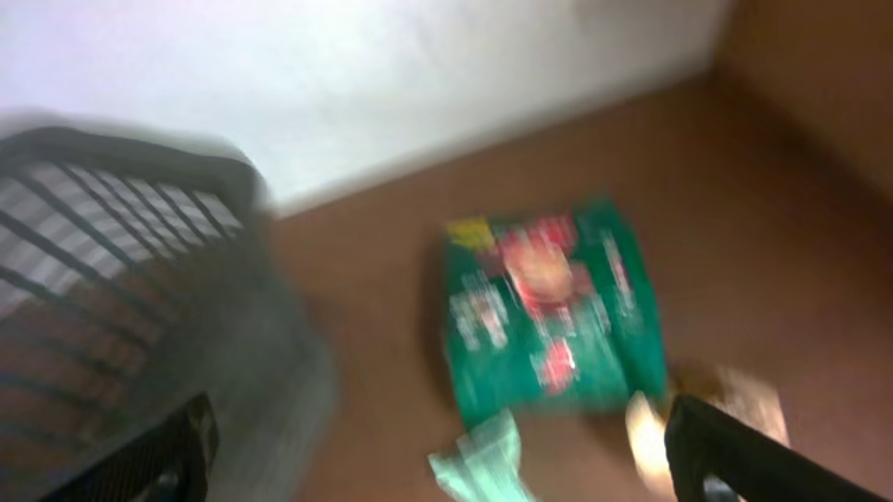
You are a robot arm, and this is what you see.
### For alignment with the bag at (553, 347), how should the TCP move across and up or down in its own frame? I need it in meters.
Move the gripper 0.098 m to the right and 0.179 m down.

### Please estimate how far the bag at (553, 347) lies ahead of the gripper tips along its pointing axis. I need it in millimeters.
263 mm from the fingertips.

